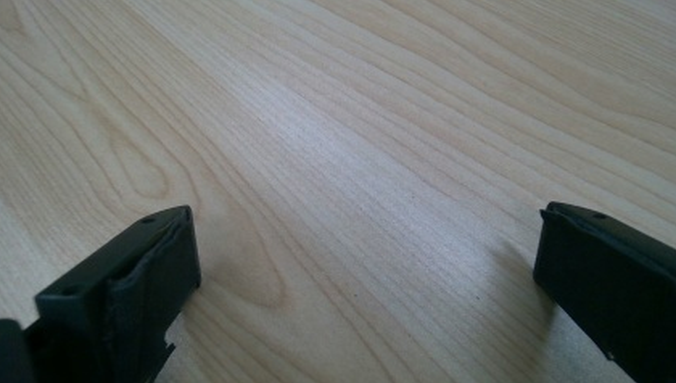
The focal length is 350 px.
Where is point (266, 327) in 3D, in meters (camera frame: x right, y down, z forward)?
(-0.019, 0.036, 0.092)

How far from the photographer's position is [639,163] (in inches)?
4.46

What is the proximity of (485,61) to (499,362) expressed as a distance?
10.5cm

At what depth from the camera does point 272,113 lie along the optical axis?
0.402 ft

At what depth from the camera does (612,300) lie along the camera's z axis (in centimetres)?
6.5

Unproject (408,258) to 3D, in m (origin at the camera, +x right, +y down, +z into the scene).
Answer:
(0.020, 0.019, 0.100)

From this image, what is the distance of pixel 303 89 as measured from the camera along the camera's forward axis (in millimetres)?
128

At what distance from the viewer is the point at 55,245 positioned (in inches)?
3.99

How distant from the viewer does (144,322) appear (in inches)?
2.44

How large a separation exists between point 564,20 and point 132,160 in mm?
175

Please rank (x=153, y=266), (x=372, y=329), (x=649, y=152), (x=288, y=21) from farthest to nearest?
(x=288, y=21), (x=649, y=152), (x=372, y=329), (x=153, y=266)

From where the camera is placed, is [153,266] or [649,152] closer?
[153,266]

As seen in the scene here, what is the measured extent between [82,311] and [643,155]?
15.5cm

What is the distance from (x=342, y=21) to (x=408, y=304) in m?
0.114

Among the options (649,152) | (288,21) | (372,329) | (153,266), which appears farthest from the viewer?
(288,21)

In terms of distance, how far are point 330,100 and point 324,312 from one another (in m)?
0.072

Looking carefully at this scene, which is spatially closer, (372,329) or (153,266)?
(153,266)

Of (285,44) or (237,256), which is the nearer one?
(237,256)

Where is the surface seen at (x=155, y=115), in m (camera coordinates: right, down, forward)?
(-0.064, -0.027, 0.122)

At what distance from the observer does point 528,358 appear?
0.089 m

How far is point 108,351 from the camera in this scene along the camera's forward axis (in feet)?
0.180

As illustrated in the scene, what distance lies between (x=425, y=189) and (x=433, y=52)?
61 millimetres

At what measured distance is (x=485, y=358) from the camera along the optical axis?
88mm
